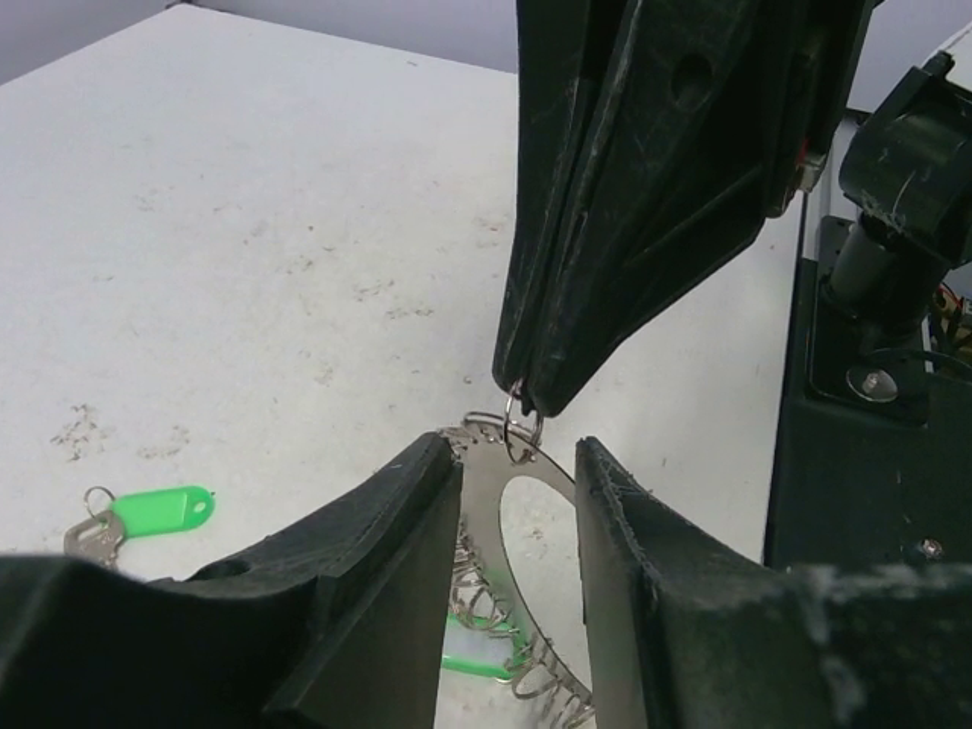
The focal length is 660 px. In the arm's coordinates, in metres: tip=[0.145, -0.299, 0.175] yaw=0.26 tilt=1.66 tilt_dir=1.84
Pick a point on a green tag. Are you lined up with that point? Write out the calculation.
Green tag: pixel (173, 509)
Where the gripper would land, going straight down: (490, 697)
Error right in the picture ≈ -0.155 m
Error up in the picture ≈ 0.076 m
Picture right, in the arm's axes = (cos(yaw), sin(yaw)) = (cos(0.26), sin(0.26)) = (0.966, 0.257)
Picture up, in the arm's axes = (-sin(yaw), cos(yaw)) = (-0.257, 0.966)
Move = error right × picture right + error up × picture up = -0.155 × (0.966, 0.257) + 0.076 × (-0.257, 0.966) = (-0.169, 0.034) m
Target = tip + move = (0.145, -0.299) + (-0.169, 0.034) = (-0.024, -0.265) m
Distance to move = √((-0.169)² + 0.034²) = 0.172 m
Lined up (within 0.02 m)? 0.172 ≥ 0.02, so no
